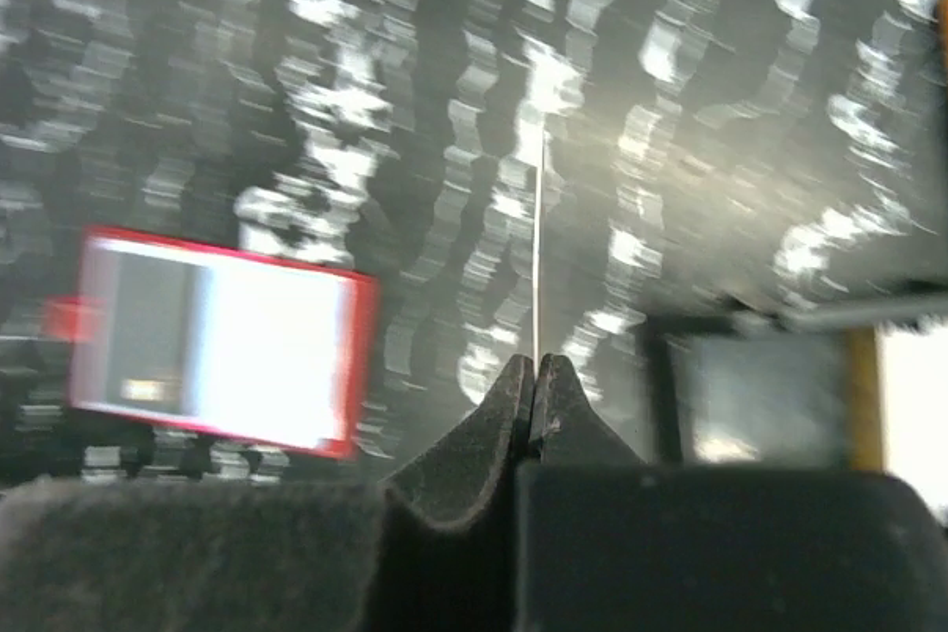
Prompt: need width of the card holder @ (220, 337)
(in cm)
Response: About 10.3 cm, judging by the image.

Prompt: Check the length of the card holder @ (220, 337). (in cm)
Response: Around 18.5 cm, longest side.

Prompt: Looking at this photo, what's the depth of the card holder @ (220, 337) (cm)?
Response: It's 36.7 cm away.

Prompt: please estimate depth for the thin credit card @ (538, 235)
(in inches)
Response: 14.1 in from the camera.

